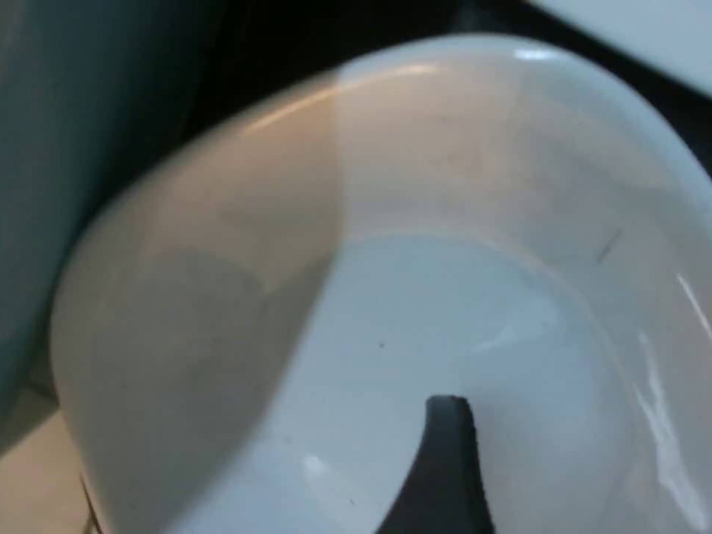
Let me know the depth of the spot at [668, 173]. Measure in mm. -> Estimated at 105 mm.
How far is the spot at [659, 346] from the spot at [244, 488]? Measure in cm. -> 8.6 cm or so.
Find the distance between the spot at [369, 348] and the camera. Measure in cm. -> That's 13.7 cm.
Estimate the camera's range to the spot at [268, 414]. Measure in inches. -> 5.6 in or so.
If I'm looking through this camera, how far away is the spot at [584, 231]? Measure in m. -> 0.117 m from the camera.
